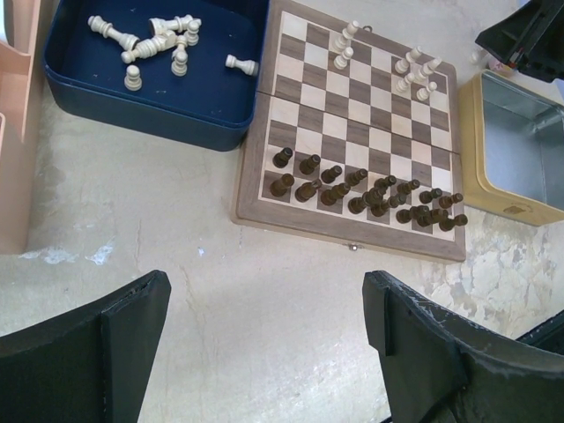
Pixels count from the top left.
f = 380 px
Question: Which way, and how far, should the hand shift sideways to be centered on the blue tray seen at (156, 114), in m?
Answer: Left 0.114 metres

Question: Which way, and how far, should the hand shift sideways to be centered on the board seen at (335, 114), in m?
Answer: Right 0.061 metres

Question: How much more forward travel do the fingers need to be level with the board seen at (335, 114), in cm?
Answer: 30.3 centimetres

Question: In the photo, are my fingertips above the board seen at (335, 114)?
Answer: No

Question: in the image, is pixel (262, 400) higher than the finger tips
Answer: No

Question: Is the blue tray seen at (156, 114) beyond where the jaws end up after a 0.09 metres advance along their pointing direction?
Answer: Yes

